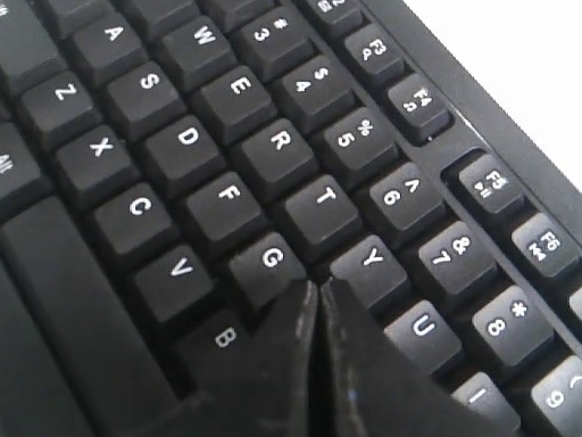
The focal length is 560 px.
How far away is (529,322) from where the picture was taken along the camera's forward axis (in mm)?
126

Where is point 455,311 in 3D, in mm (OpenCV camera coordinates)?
(38, 21, 129)

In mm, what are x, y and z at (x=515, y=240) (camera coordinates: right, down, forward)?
(53, 5, 131)

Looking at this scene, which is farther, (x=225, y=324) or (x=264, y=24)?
(x=264, y=24)

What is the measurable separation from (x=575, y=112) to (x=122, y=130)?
0.442 ft

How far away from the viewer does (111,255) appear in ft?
0.435

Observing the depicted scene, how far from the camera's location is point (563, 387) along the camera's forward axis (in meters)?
0.121

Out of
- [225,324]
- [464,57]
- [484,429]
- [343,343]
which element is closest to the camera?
[484,429]

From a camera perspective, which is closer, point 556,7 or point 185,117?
point 185,117

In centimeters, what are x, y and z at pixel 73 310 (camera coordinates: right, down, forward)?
(-4.9, 2.0, 12.9)

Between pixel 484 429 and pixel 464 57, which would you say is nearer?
pixel 484 429

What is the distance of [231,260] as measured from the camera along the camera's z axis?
131 millimetres

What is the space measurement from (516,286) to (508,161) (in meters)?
0.033

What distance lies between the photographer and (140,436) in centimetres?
6.2

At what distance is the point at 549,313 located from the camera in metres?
0.129

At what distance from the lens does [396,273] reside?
13.0 cm

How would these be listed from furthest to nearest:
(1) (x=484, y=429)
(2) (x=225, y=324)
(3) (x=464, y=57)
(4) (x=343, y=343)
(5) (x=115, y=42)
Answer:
(3) (x=464, y=57), (5) (x=115, y=42), (2) (x=225, y=324), (4) (x=343, y=343), (1) (x=484, y=429)

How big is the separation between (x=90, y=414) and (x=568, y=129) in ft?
0.500

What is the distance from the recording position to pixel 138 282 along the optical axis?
0.130 metres

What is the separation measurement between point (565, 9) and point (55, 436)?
193 mm

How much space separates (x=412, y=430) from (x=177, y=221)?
0.088 meters

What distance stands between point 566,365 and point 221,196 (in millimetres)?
87

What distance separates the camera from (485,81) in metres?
0.173
